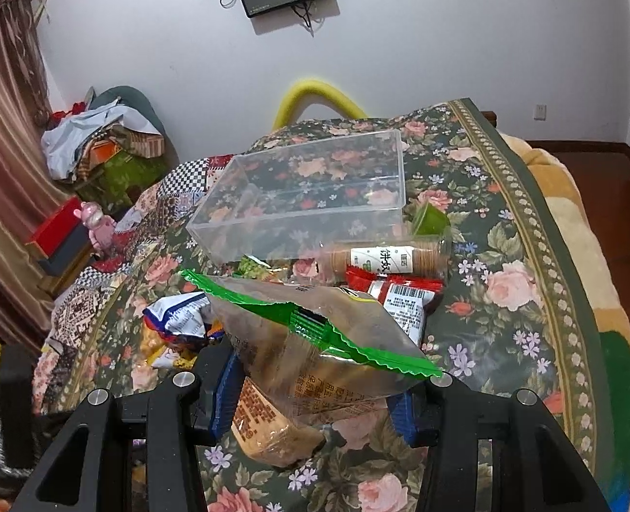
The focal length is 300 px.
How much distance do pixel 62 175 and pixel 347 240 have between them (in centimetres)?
174.3

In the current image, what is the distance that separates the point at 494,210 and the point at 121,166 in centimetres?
165.9

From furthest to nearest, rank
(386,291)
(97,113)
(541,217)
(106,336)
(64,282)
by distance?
1. (97,113)
2. (64,282)
3. (106,336)
4. (541,217)
5. (386,291)

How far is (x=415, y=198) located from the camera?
377 millimetres

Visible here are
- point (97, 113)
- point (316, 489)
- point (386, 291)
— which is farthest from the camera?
point (97, 113)

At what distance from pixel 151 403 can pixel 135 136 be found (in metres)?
1.696

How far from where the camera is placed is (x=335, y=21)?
106.3 cm

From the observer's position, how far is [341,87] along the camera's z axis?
1310 millimetres

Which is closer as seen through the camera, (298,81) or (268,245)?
(268,245)

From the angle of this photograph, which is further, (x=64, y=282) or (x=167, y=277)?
(x=64, y=282)

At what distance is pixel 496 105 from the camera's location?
4.005 ft

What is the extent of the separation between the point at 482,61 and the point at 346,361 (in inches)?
63.74

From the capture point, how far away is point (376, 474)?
0.158 metres

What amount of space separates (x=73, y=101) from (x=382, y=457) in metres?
2.442

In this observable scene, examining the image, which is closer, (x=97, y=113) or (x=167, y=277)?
(x=167, y=277)

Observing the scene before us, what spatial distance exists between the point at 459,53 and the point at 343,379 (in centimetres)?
157.1

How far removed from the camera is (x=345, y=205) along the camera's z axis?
39.6cm

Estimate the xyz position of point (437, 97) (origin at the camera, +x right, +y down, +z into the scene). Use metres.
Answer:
(0.621, -0.794, 1.266)

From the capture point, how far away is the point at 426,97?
4.194ft

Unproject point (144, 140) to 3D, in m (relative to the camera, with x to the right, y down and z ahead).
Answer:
(-0.931, -0.628, 1.362)

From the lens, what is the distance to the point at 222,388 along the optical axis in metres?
0.074

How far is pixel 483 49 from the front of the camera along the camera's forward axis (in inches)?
40.29

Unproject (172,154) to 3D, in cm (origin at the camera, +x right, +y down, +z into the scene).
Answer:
(-89.9, -63.9, 166.1)
